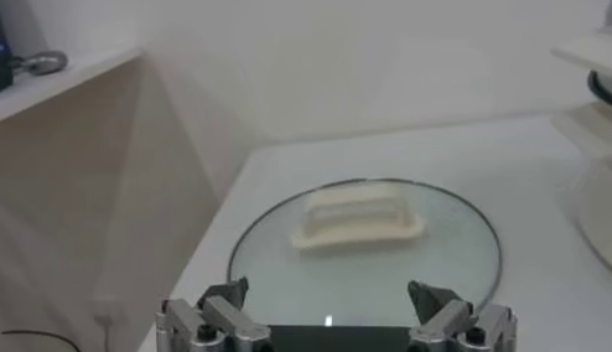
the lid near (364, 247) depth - 410 mm
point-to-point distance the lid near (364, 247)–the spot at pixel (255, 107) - 368 mm
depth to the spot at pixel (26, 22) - 690 mm
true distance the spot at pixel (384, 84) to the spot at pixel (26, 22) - 599 mm
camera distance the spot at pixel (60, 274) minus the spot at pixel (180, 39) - 288 mm
